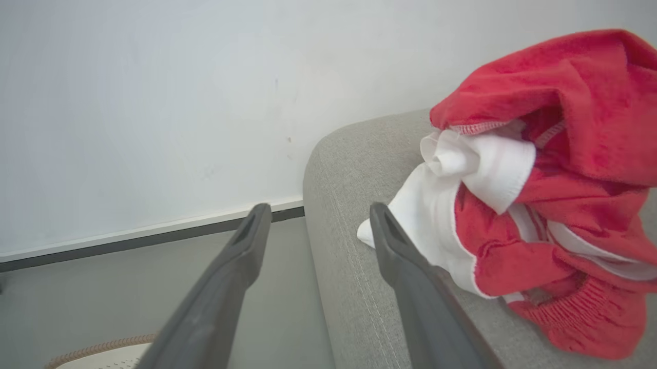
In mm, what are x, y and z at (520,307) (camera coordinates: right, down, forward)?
(127, 69, 157)

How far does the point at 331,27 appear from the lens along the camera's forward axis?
1.457 feet

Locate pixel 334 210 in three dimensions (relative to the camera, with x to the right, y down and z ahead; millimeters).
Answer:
(8, 9, 305)

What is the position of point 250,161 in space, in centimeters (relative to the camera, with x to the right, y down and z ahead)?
(-18.5, -10.0, 58.5)

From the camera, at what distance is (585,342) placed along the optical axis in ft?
0.427

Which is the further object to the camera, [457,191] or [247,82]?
[247,82]

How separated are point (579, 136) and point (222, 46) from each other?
0.512m

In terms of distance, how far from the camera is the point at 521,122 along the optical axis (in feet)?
0.483

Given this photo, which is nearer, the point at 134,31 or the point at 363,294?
the point at 363,294

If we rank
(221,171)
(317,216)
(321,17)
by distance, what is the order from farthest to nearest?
(221,171), (321,17), (317,216)

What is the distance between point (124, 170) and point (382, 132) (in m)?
0.571

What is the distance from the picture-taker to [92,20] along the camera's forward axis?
0.372m

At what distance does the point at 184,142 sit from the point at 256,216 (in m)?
0.533

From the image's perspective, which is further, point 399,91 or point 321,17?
point 399,91

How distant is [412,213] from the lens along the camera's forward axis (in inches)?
8.19

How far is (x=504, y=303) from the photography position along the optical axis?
17.1 centimetres

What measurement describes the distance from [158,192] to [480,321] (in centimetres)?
68.4

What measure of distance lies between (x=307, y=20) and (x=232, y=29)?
134 millimetres

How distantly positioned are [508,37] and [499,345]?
2.051 feet

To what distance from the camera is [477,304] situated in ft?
0.576

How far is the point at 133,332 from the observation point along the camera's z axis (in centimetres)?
51.4

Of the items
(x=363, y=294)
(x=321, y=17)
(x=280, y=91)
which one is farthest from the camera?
(x=280, y=91)

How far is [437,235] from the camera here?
6.80 inches
